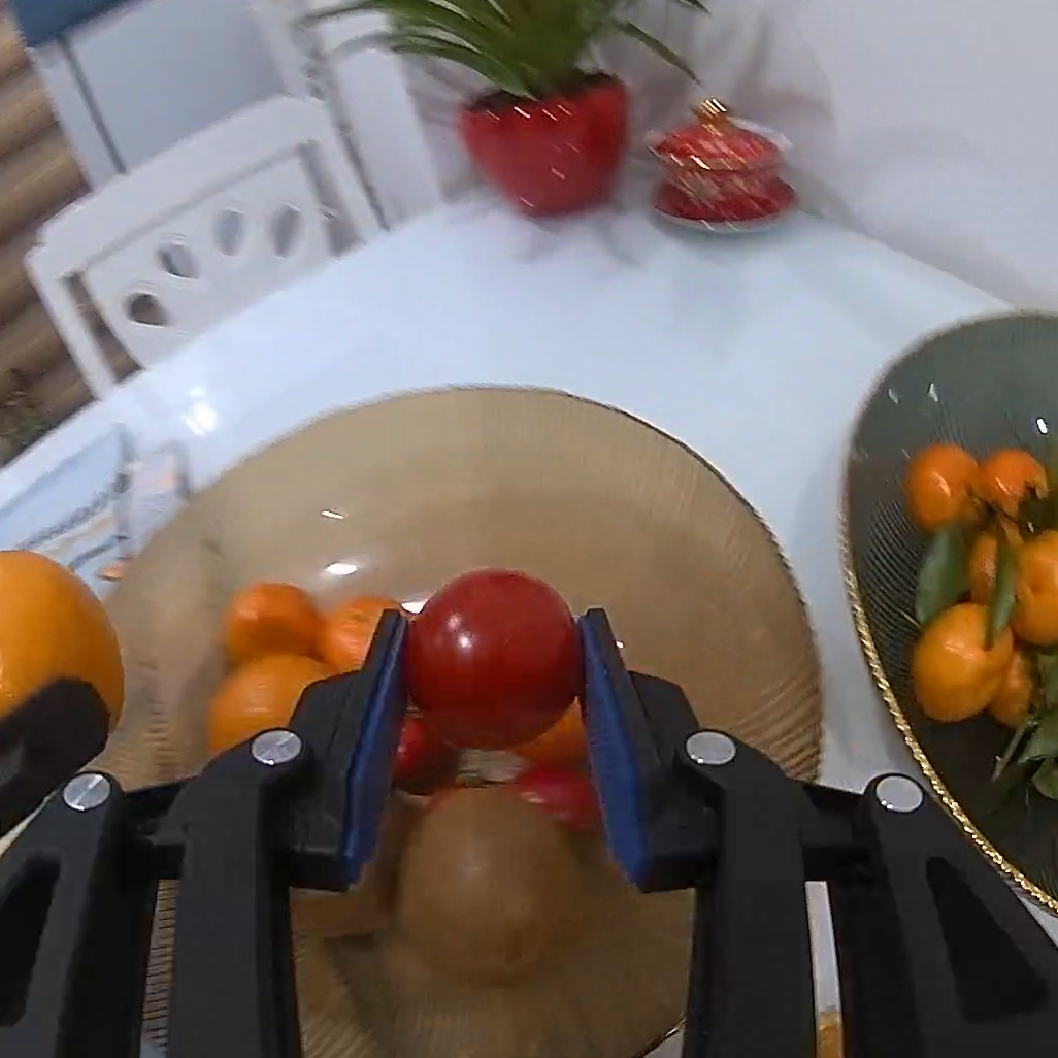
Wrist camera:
Assuming the lens faces north, is the orange located at (955, 667) west or east of the red tomato located at (491, 654)?
east
A crop window starts centred on the image; to move it farther from the orange located at (955, 667), should it slide left or right?
left
